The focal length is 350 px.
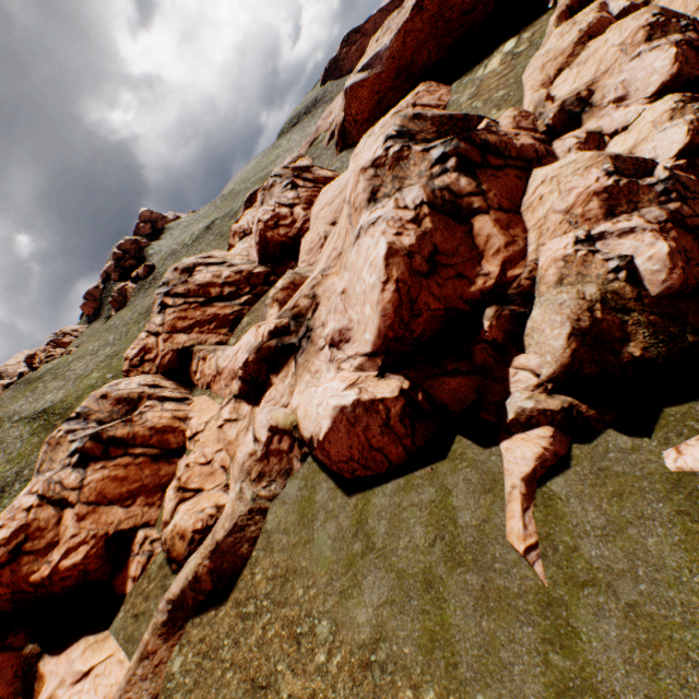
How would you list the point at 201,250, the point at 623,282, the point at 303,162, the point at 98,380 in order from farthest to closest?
the point at 201,250, the point at 303,162, the point at 98,380, the point at 623,282

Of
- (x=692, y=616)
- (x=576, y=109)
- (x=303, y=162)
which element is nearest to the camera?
(x=692, y=616)

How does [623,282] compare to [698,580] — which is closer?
[698,580]

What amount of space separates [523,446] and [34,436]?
5740 cm

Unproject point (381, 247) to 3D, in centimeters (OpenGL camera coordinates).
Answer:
(125, 396, -1354)

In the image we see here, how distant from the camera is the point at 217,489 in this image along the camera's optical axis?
1888 cm

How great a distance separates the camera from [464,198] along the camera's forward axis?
14609 mm

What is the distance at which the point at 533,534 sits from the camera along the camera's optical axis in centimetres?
939

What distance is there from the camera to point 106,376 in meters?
45.9

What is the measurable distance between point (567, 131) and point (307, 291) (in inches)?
636

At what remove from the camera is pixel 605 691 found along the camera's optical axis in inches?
284

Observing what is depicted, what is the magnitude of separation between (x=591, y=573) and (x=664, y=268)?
8310 mm

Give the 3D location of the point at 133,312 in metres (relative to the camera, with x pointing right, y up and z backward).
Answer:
(-38.52, 6.53, -62.41)

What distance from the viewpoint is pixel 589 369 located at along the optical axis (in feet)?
32.9

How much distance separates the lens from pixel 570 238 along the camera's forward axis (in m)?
11.9

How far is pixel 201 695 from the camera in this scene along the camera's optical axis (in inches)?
502

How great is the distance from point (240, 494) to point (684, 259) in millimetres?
18843

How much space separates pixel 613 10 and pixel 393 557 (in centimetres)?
3335

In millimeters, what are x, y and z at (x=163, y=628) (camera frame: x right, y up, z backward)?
(-8071, -12095, -15148)

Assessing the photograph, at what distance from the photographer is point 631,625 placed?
7523 millimetres

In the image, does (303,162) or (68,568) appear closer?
(68,568)

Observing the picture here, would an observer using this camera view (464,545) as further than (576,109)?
No

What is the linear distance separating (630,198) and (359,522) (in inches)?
557
